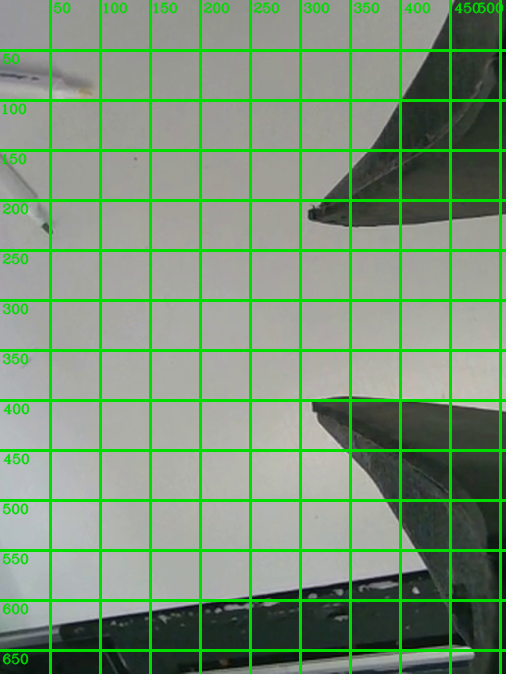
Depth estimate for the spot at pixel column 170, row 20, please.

About 32.7 cm from the camera.

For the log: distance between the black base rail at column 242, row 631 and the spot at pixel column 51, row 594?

I get 14.7 cm.

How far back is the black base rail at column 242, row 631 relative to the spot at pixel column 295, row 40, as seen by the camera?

Close to 13.3 cm.

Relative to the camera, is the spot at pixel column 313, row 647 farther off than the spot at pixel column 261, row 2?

yep

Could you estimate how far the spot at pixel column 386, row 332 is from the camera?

Roughly 34.7 cm from the viewpoint.

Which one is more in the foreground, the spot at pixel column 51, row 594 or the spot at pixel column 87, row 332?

Looks like the spot at pixel column 87, row 332.

